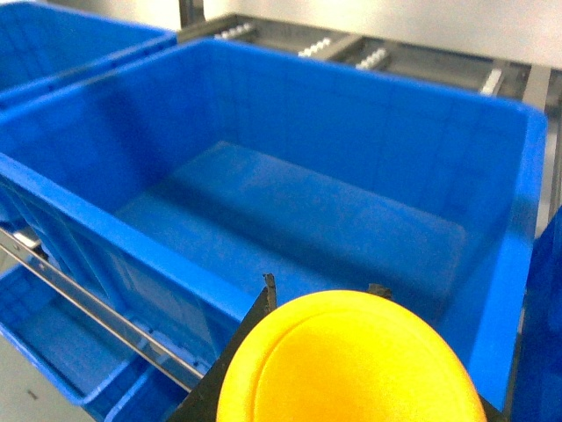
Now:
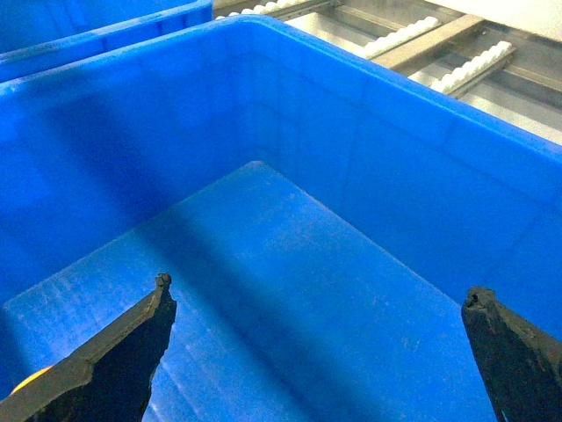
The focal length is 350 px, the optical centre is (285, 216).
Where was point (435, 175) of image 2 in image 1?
[334, 107]
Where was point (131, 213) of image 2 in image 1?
[145, 178]
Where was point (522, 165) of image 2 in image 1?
[371, 87]
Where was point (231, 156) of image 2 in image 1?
[205, 136]
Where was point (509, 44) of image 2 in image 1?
[384, 50]
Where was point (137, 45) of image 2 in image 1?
[143, 60]
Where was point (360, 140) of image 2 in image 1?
[289, 100]
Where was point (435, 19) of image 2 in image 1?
[329, 39]
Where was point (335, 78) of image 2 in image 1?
[267, 65]
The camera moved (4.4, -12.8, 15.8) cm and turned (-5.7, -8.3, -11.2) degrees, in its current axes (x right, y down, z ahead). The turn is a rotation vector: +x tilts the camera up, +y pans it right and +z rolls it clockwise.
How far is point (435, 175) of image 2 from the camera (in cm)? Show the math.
Match in image 1: (334, 107)
Lens distortion: small
With the camera's turn undone = (334, 107) rotated by (5.7, 8.3, 11.2) degrees = (415, 81)
Disparity in y = 81 − 175 = -94 px
Pixels from centre = 81 − 216 = -135 px
Depth = (focal length × move down − pixels from centre × move ahead) / disparity = (350 × (-12.8) − (-135) × 15.8) / (-94) = (-4480 − (-2133)) / (-94) = -2347 / (-94) = 25.0 cm
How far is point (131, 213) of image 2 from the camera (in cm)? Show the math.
Match in image 1: (145, 178)
Lens distortion: small
With the camera's turn undone = (145, 178) rotated by (5.7, 8.3, 11.2) degrees = (212, 124)
Disparity in y = 124 − 213 = -89 px
Pixels from centre = 124 − 216 = -92 px
Depth = (focal length × move down − pixels from centre × move ahead) / disparity = (350 × (-12.8) − (-92) × 15.8) / (-89) = (-4480 − (-1453.6)) / (-89) = -3026.4 / (-89) = 34.0 cm
